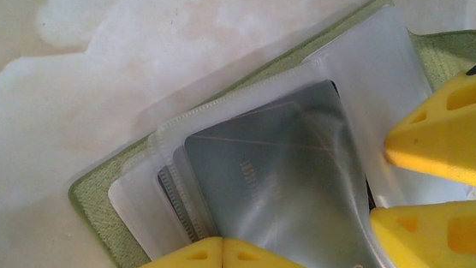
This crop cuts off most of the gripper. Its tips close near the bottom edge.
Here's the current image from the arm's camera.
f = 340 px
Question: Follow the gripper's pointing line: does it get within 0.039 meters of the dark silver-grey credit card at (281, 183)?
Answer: Yes.

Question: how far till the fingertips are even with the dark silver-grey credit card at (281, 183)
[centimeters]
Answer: 1.7

